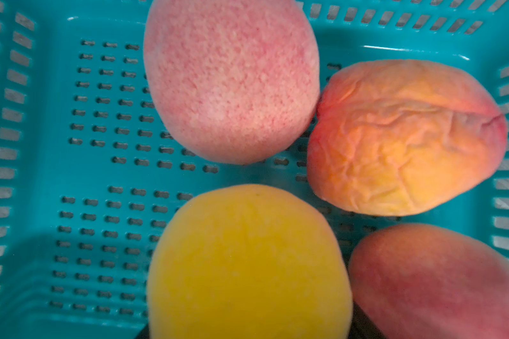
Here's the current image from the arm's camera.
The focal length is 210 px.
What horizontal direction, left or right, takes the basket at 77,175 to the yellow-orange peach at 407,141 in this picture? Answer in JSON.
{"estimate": "right"}

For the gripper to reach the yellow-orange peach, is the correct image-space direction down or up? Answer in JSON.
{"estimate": "up"}

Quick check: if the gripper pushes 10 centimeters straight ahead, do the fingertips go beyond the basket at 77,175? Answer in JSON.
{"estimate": true}

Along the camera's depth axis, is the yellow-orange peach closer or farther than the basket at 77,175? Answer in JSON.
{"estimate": "closer"}

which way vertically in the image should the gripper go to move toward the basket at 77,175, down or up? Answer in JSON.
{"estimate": "up"}

